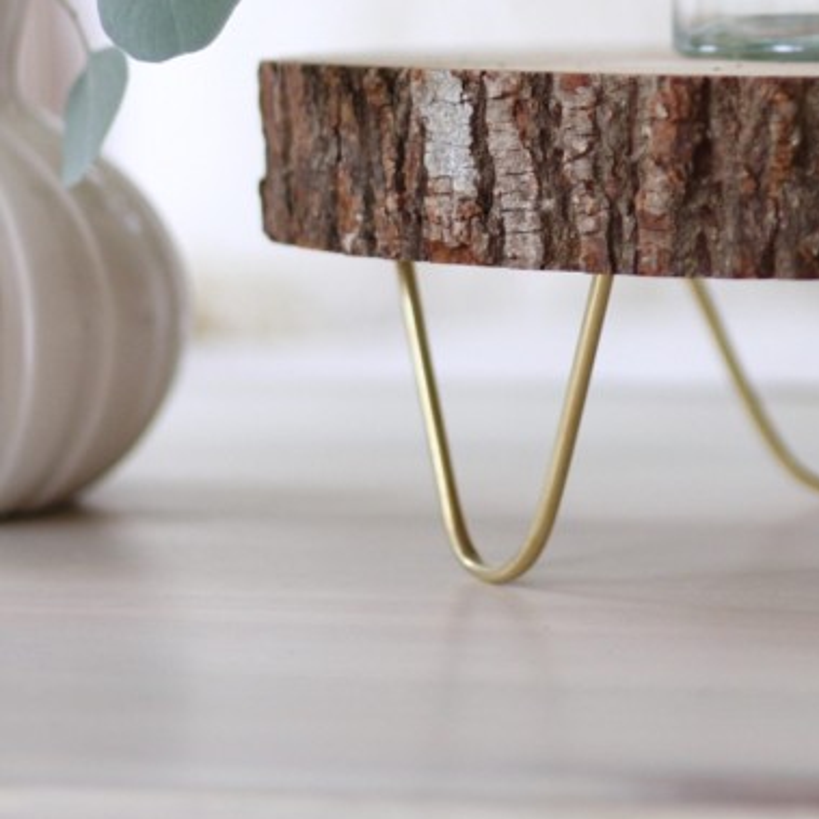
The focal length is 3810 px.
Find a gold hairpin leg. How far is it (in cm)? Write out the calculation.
Position in the image: (560, 439)
Endpoints: (413, 266), (500, 582)
Apparent size = √((500 - 413)² + (582 - 266)²) = 328 px
Actual size ≈ 7.9 cm
Depth = focal length × actual size / apparent size = 3810 × 7.9 / 328 = 91.8 cm
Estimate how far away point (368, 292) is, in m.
1.435
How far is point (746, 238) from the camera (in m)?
0.828
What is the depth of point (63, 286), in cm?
97.2
